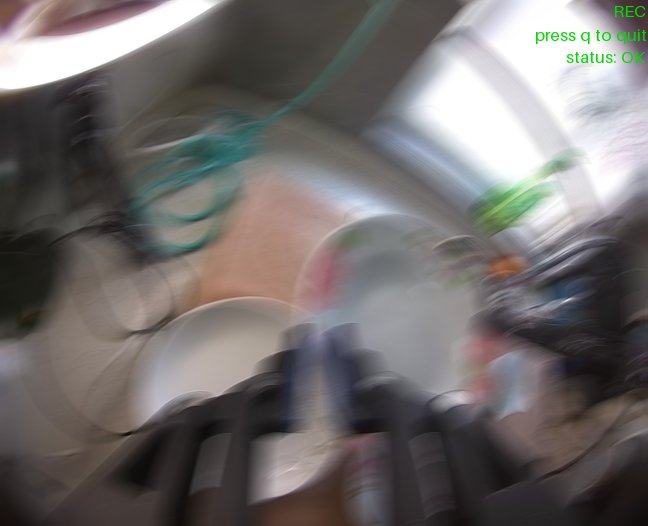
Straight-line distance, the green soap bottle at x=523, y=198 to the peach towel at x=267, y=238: 53cm.
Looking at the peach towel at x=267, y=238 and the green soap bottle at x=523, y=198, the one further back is the green soap bottle.
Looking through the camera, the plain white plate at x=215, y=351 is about 20cm away.
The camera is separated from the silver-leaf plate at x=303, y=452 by 18cm.
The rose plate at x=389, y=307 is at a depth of 18cm.
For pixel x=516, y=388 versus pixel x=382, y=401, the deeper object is pixel x=516, y=388.
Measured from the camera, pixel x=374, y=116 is 38cm away.
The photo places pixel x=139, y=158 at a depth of 28cm.
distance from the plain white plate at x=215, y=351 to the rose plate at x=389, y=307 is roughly 15cm
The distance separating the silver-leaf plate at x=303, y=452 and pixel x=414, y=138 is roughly 60cm.
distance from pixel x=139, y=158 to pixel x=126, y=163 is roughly 3cm
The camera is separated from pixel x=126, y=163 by 25cm.
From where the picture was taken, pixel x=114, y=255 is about 22cm away.
